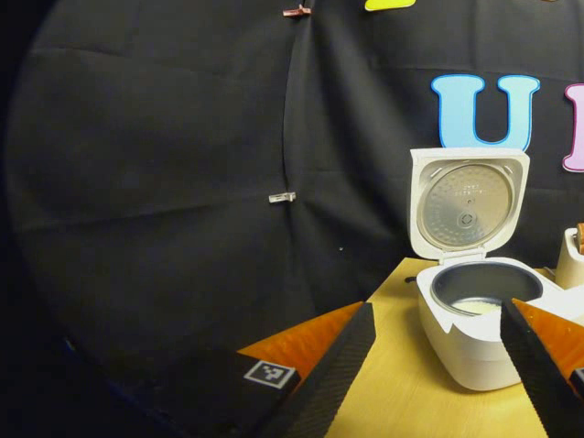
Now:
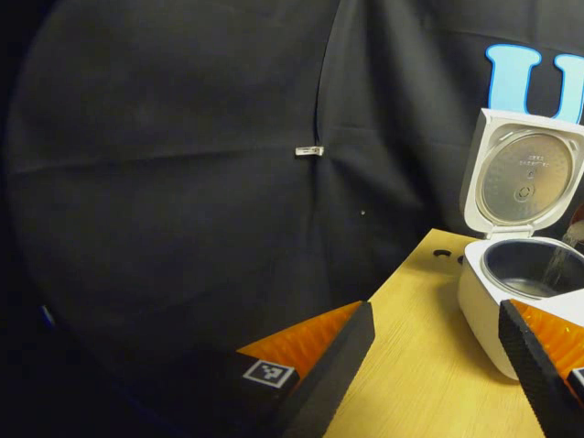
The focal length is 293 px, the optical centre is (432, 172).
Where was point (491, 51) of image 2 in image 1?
[435, 84]
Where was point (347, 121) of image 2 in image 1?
[313, 166]
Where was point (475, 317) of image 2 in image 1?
[435, 337]
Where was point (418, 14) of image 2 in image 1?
[365, 54]
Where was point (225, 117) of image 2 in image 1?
[201, 173]
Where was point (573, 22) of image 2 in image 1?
[513, 41]
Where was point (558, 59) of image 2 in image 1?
[501, 81]
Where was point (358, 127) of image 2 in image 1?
[324, 169]
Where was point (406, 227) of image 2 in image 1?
[381, 258]
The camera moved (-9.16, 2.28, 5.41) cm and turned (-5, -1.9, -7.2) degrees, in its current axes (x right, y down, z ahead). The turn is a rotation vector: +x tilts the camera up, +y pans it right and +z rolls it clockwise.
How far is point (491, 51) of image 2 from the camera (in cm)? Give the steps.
Match in image 1: (435, 84)
Lens distortion: too large to triangulate
Depth ≈ 78.1 cm
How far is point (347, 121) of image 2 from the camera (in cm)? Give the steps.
Match in image 1: (313, 166)
Lens distortion: too large to triangulate
Depth ≈ 89.3 cm
